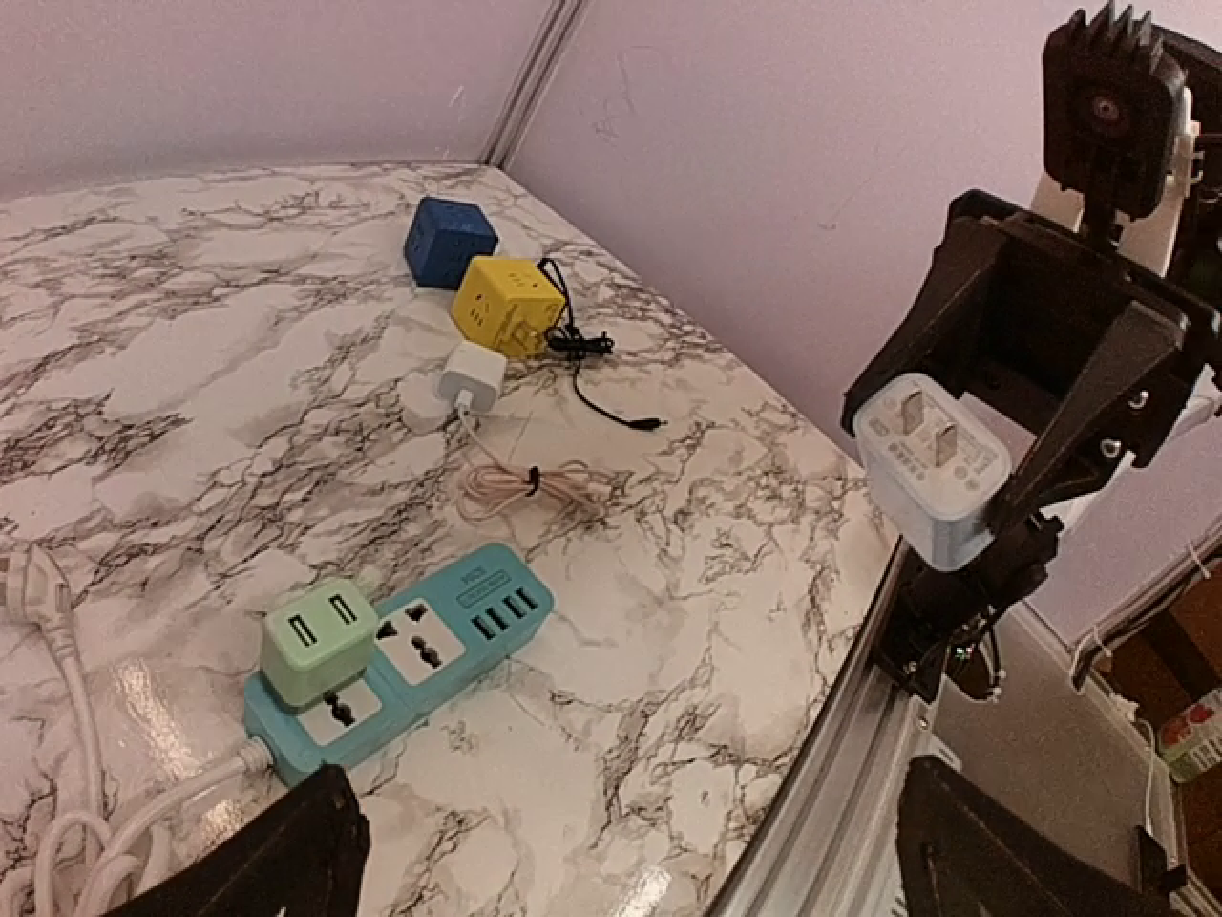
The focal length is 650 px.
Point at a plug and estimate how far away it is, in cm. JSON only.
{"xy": [472, 373], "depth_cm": 42.5}
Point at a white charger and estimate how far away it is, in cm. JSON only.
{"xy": [936, 463], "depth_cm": 14.6}
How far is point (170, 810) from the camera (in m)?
0.186
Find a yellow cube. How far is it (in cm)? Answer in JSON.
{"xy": [506, 304], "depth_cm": 45.9}
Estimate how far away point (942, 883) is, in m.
0.076
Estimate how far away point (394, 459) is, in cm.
37.6
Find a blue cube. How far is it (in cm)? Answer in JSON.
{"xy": [451, 230], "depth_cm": 49.1}
